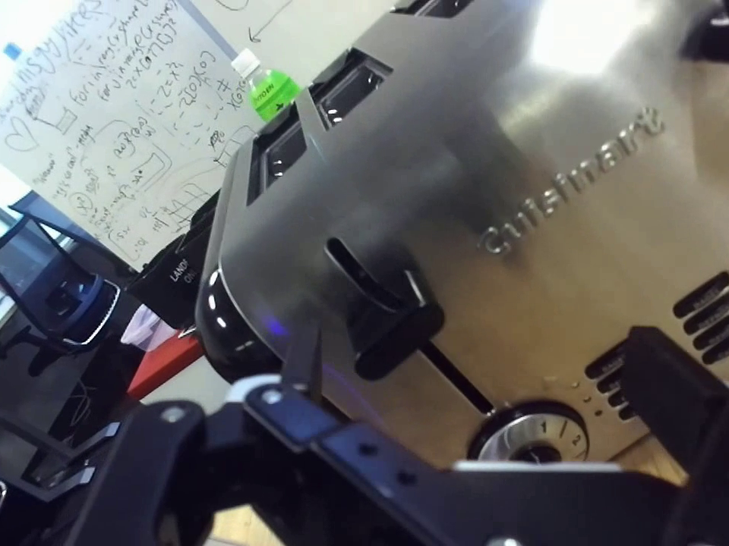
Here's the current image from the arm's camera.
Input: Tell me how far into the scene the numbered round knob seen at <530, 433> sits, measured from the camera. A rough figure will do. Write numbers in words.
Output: two hundred fourteen millimetres
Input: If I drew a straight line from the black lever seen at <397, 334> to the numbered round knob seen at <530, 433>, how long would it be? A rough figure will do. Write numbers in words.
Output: seventy-eight millimetres
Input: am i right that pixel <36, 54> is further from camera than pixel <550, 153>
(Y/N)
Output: Y
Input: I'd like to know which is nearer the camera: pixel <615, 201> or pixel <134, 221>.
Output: pixel <615, 201>
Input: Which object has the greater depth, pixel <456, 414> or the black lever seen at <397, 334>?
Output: pixel <456, 414>
